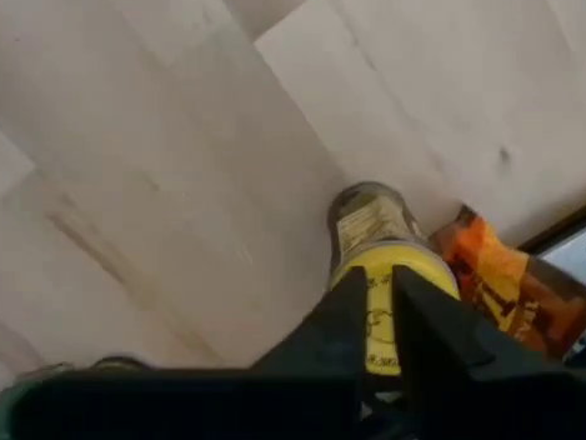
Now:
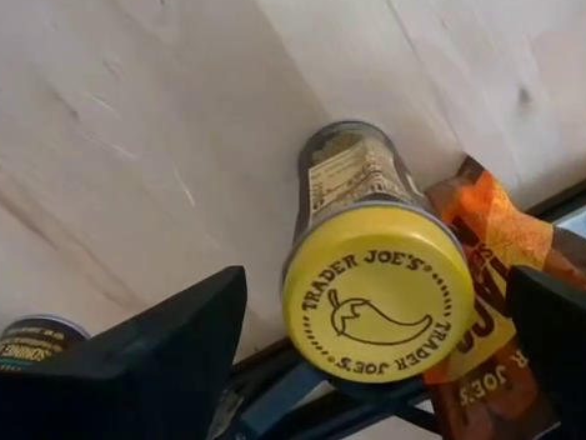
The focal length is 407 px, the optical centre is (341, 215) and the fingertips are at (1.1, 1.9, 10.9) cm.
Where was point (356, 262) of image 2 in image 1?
[375, 284]
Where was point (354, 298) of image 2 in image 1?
[375, 309]
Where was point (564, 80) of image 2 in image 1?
[535, 140]
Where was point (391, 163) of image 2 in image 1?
[400, 214]
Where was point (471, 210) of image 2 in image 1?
[467, 247]
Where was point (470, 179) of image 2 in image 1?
[467, 222]
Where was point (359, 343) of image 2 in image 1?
[382, 343]
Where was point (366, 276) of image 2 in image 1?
[382, 294]
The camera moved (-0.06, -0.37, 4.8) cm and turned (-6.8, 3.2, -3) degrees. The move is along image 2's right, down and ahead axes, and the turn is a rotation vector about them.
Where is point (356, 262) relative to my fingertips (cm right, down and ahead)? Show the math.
In image 1: (375, 284)
Lens distortion: small
With the camera's turn undone = (375, 284) rotated by (6.8, -3.2, 3) degrees = (350, 236)
Disparity in y = 236 − 262 = -26 px
Pixels from centre = 236 − 215 = 21 px
Depth = (focal length × move down − pixels from centre × move ahead) / disparity = (407 × (-0.37) − 21 × 4.8) / (-26) = (-150.59 − 100.8) / (-26) = -251.39 / (-26) = 9.7 cm
Right of the camera = (x − centre x) × depth / focal length = (356 − 341) × 9.7 / 407 = 0.4 cm
Down from the camera = (y − centre y) × depth / focal length = (262 − 215) × 9.7 / 407 = 1.1 cm
Offset = (right, down, depth) − fingertips = (0.4, 1.1, 9.7) − (1.1, 1.9, 10.9) = (-0.7, -0.8, -1.2) cm
Between the fingers? maybe
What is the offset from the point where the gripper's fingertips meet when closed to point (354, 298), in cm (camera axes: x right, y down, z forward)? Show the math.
In image 1: (375, 309)
Lens distortion: small
With the camera's turn undone = (375, 309) rotated by (6.8, -3.2, 3) degrees = (348, 260)
Disparity in y = 260 − 298 = -38 px
Pixels from centre = 260 − 215 = 45 px
Depth = (focal length × move down − pixels from centre × move ahead) / disparity = (407 × (-0.37) − 45 × 4.8) / (-38) = (-150.59 − 216) / (-38) = -366.59 / (-38) = 9.6 cm
Right of the camera = (x − centre x) × depth / focal length = (354 − 341) × 9.6 / 407 = 0.3 cm
Down from the camera = (y − centre y) × depth / focal length = (298 − 215) × 9.6 / 407 = 2.0 cm
Offset = (right, down, depth) − fingertips = (0.3, 2.0, 9.6) − (1.1, 1.9, 10.9) = (-0.8, 0.1, -1.3) cm
Between the fingers? yes
